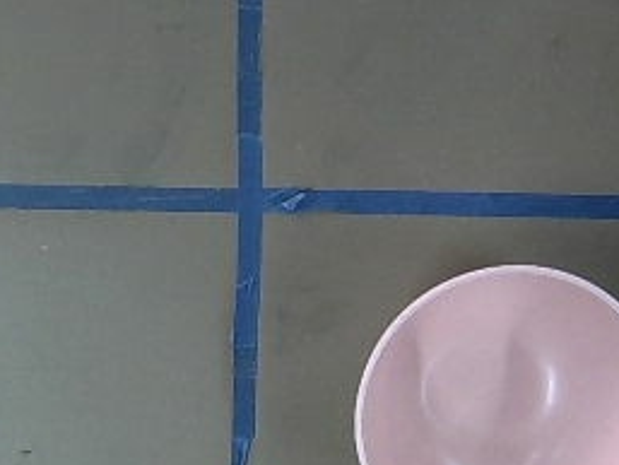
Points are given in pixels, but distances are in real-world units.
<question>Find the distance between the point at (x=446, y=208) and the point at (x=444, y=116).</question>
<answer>The distance is about 3.8 centimeters.</answer>
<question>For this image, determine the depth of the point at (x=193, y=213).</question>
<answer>The point at (x=193, y=213) sits about 46.8 centimeters away.</answer>
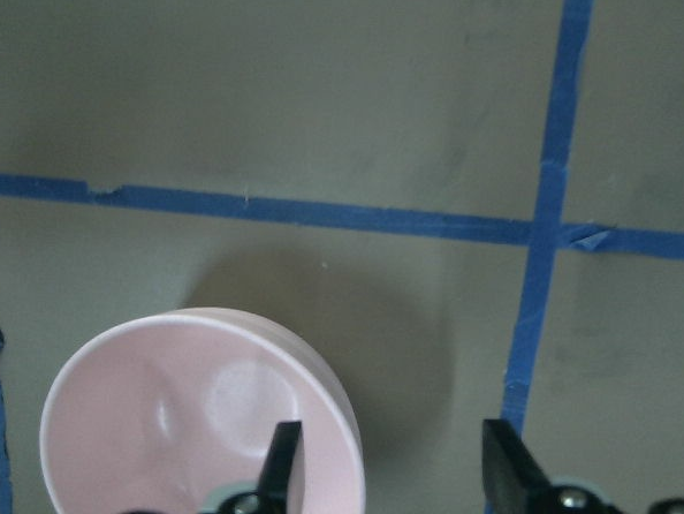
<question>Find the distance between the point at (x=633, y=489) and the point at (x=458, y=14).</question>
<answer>The distance is about 20.3 centimeters.</answer>
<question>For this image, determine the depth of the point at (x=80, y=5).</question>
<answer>The point at (x=80, y=5) sits about 21.3 centimeters away.</answer>
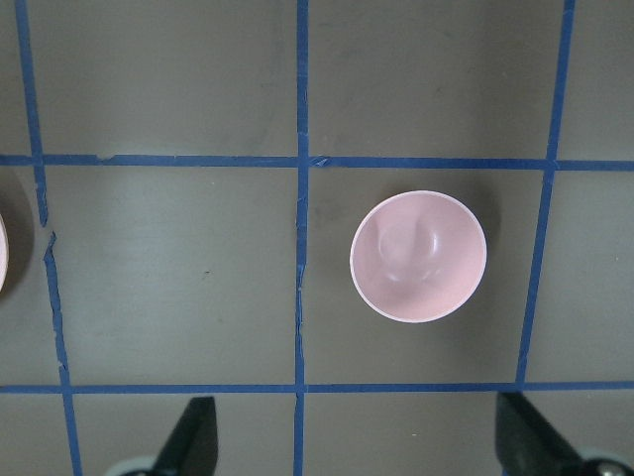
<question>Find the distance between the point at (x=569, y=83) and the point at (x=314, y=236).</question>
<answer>The distance is about 27.9 centimeters.</answer>
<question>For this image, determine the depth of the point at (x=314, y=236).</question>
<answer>The point at (x=314, y=236) sits about 45.4 centimeters away.</answer>
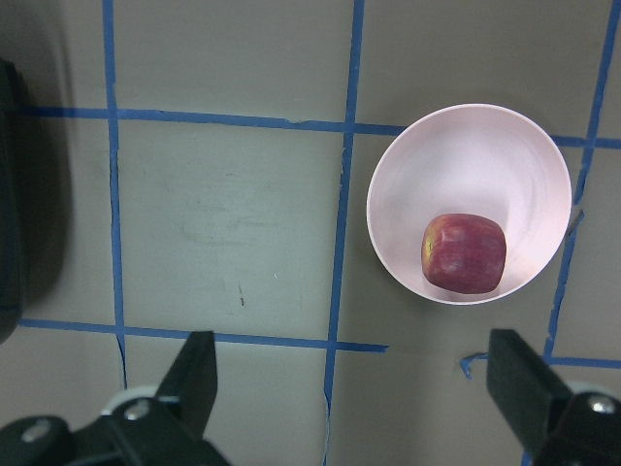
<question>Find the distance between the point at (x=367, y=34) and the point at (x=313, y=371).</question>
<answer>The distance is about 36.0 centimeters.</answer>
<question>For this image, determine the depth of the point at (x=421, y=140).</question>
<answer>The point at (x=421, y=140) sits about 44.7 centimeters away.</answer>
